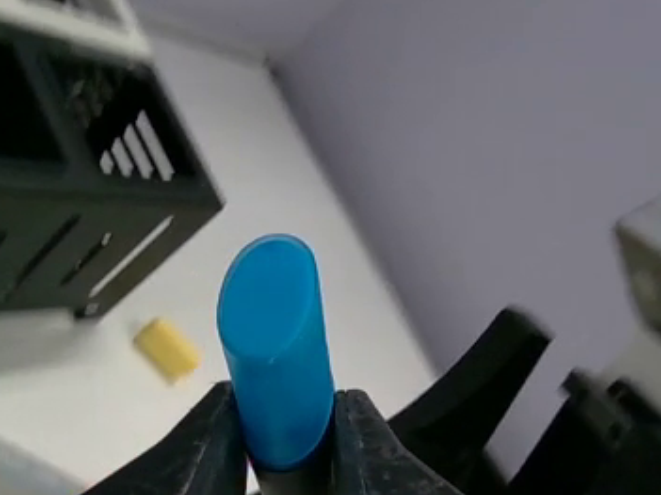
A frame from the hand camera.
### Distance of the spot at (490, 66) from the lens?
81.9 centimetres

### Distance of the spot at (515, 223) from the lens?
80.3 centimetres

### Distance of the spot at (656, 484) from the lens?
19.1 centimetres

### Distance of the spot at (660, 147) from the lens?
72.6 centimetres

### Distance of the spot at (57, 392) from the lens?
41.7 centimetres

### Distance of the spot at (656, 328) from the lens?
21.8 centimetres

